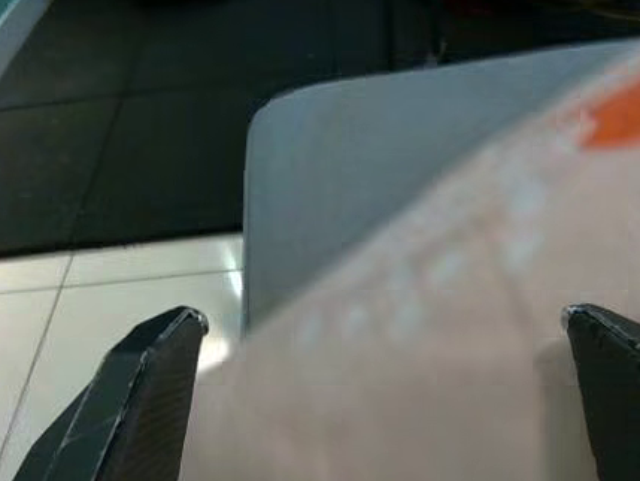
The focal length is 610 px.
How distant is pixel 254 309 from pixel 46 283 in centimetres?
64.1

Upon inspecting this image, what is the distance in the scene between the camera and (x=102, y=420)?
0.076 meters

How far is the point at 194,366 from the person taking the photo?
0.110 m

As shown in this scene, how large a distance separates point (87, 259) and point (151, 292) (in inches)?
5.17

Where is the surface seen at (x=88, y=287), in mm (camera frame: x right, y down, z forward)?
(-352, 72, 946)

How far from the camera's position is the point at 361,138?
562mm

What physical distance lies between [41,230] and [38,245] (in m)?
0.028

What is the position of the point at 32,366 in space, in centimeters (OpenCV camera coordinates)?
(-41.0, 18.0, 88.4)

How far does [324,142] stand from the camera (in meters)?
0.571

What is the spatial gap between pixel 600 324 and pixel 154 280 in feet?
2.918

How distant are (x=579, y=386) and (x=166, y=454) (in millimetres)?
70

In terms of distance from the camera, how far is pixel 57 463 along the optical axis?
7.1 centimetres

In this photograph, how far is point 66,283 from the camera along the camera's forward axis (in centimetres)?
95.5

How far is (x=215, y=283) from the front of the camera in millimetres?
919

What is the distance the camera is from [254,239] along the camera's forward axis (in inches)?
19.74

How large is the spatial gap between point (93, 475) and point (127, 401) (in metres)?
0.012

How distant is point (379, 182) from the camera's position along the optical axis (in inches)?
20.11

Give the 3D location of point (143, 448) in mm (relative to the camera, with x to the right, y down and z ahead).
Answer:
(-23, 27, 81)
